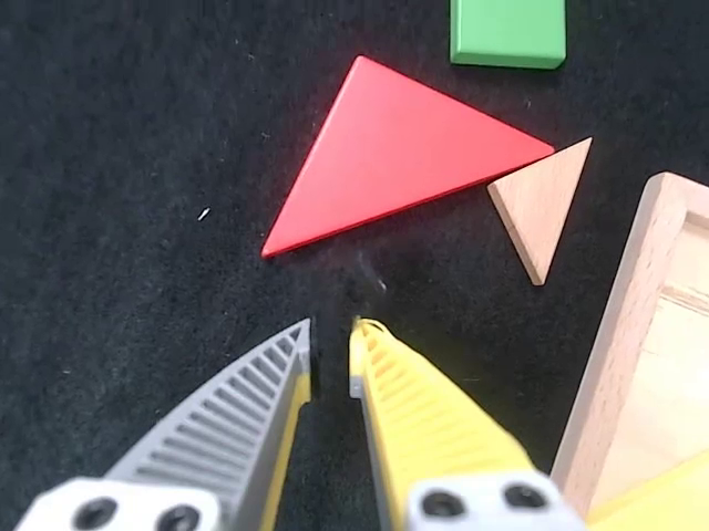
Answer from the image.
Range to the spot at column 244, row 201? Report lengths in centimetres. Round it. Estimated at 15 cm.
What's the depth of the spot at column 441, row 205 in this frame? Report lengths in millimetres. Roughly 156 mm from the viewpoint.
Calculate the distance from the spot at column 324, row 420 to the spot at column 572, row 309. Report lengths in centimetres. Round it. Around 8 cm, point to point.
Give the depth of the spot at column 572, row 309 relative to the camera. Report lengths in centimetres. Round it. Roughly 16 cm.
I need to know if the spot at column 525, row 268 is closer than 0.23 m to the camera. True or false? true
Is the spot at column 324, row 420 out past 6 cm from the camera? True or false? true
